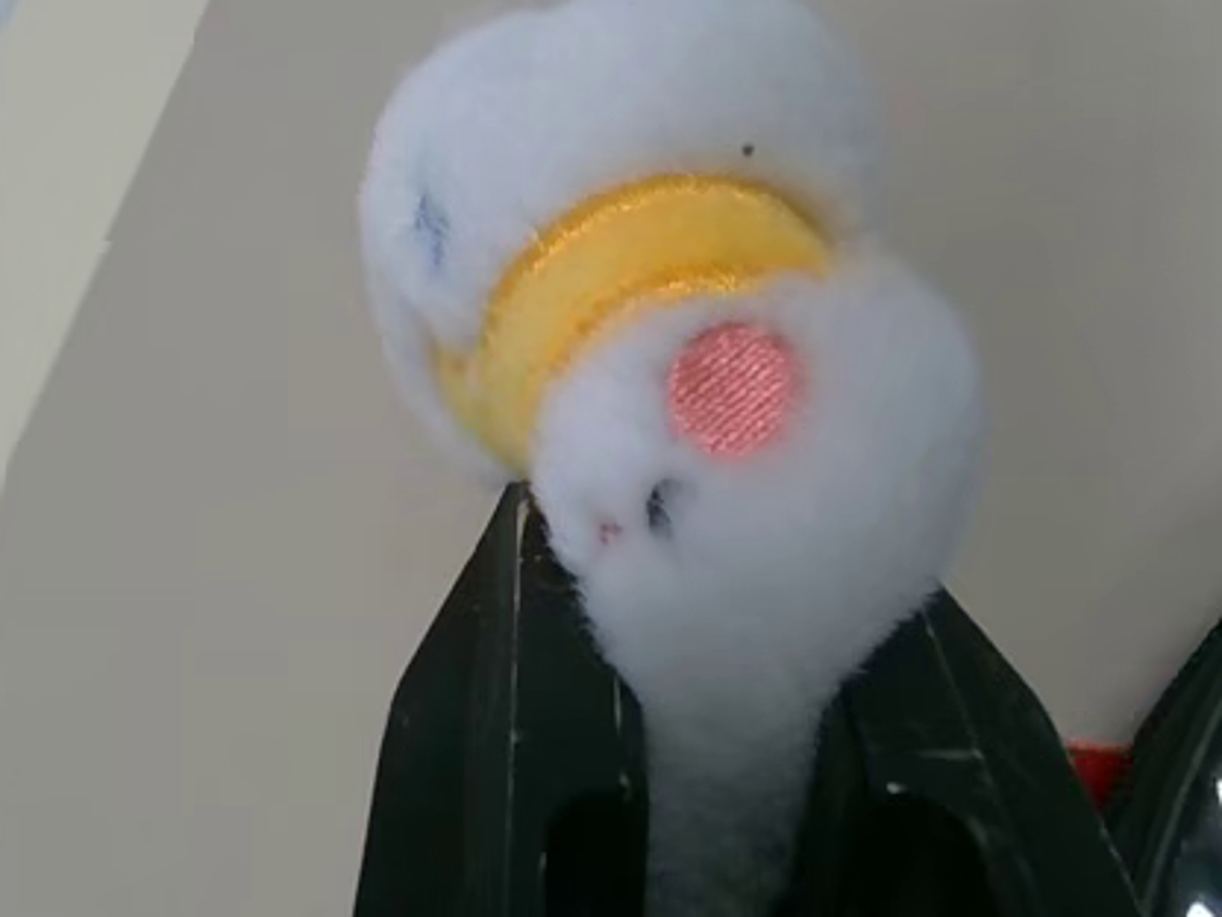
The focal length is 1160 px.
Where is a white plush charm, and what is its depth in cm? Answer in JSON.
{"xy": [644, 301], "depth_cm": 7.3}
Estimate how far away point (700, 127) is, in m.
0.071
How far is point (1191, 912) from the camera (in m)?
0.128
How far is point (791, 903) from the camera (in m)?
0.068
